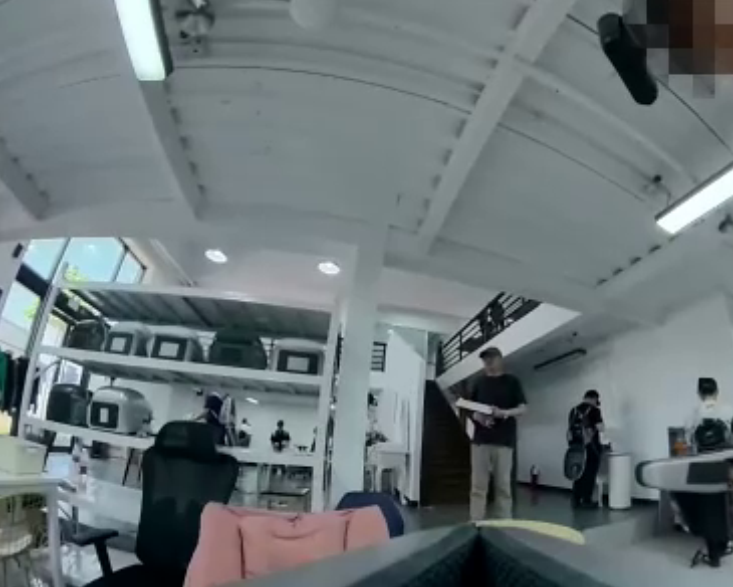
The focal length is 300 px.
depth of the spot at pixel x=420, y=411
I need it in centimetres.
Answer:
398.2 cm
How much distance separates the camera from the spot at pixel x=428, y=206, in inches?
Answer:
96.5 in
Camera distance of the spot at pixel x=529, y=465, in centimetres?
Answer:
465.4 cm
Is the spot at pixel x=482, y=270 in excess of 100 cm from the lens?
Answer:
Yes
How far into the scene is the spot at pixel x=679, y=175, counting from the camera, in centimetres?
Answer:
137.8 cm
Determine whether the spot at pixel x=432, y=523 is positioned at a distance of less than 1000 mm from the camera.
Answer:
No
